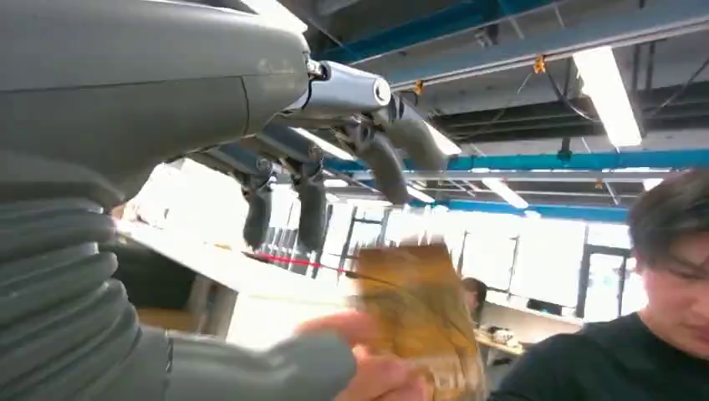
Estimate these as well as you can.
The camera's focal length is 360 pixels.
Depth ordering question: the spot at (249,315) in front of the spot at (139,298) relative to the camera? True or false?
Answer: True
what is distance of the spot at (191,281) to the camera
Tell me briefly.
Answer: Maybe 80.7 cm.
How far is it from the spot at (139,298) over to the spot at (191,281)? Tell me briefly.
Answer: Roughly 10.6 cm.
